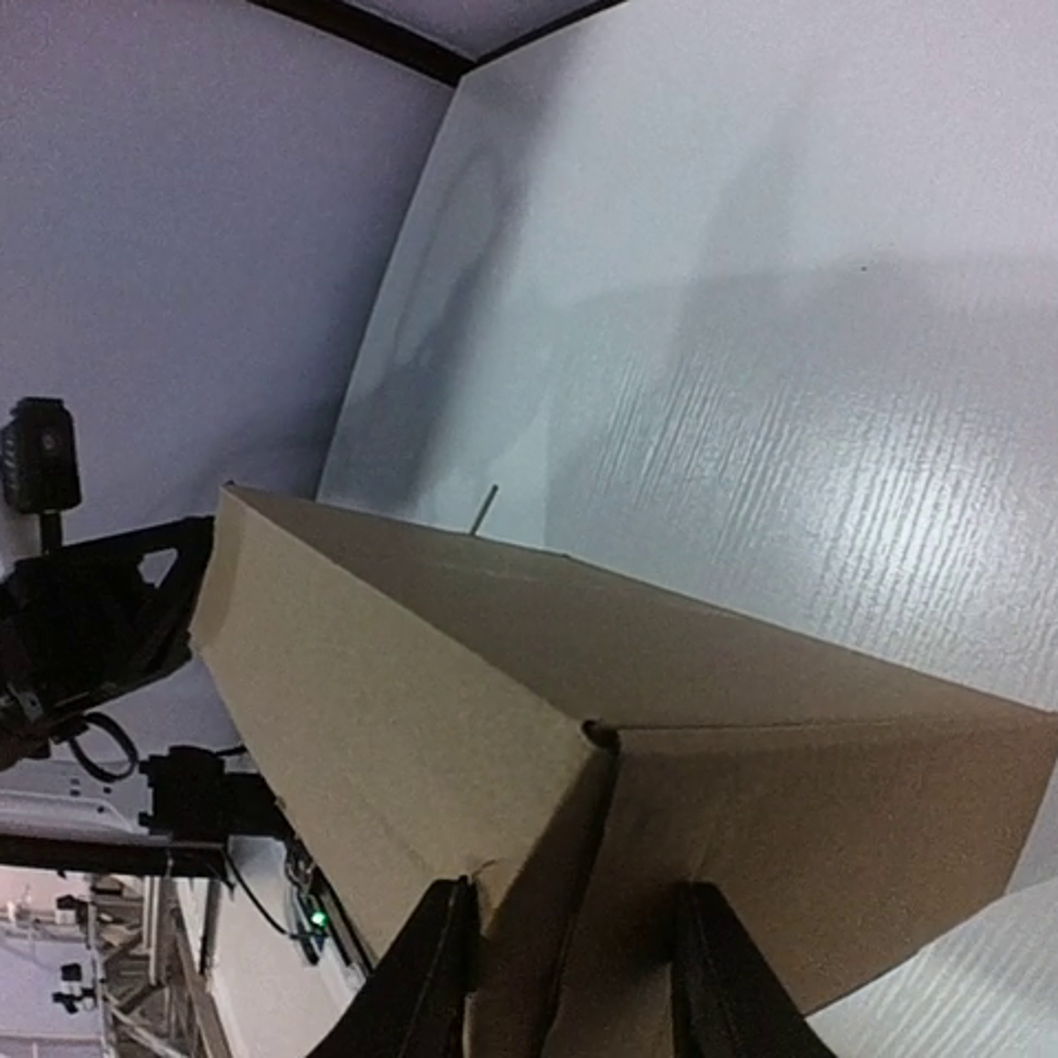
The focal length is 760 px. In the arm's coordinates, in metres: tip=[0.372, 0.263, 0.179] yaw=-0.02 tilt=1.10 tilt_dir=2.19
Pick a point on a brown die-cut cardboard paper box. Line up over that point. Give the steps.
Brown die-cut cardboard paper box: at (574, 737)
Going straight down, the gripper lands at: (577, 912)
Error right in the picture ≈ 0.012 m
Error up in the picture ≈ 0.024 m
Picture right, in the arm's axes = (cos(yaw), sin(yaw)) = (cos(-0.02), sin(-0.02)) = (1.000, -0.020)
Picture up, in the arm's axes = (-sin(yaw), cos(yaw)) = (0.020, 1.000)
Move = error right · picture right + error up · picture up = 0.012 · (1.000, -0.020) + 0.024 · (0.020, 1.000) = (0.012, 0.024) m
Target = tip + move = (0.372, 0.263) + (0.012, 0.024) = (0.384, 0.287) m
Distance to move = √(0.012² + 0.024²) = 0.027 m
Lined up before the move (within 0.02 m)? 0.027 ≥ 0.02, so no
